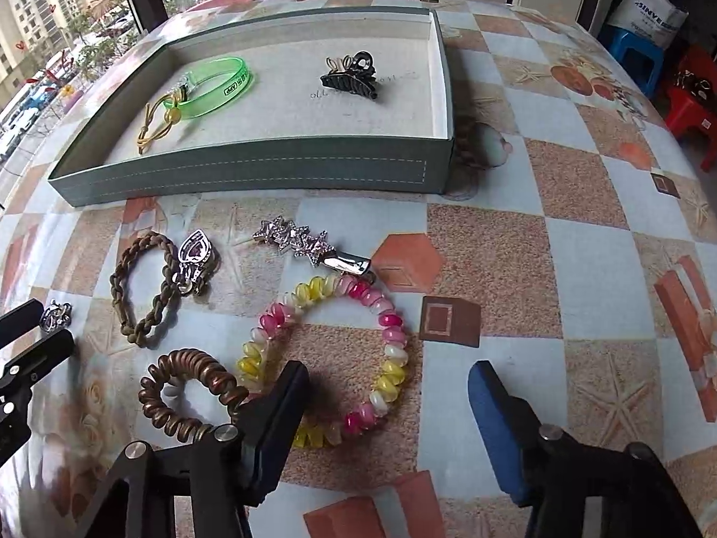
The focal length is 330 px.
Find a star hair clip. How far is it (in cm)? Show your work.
Position in the image: (278, 232)
Edge pixels: (311, 264), (324, 230)
Size in the image = √((324 − 311)² + (264 − 230)²) = 36 px
Actual size ≈ 1.6 cm
Depth = focal length × actual size ÷ size in the image = 330 × 1.6 ÷ 36 = 14.7 cm
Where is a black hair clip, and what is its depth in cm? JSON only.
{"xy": [352, 75], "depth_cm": 18.3}
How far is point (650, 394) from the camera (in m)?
0.117
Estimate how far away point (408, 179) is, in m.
0.152
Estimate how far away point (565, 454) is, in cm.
6.5
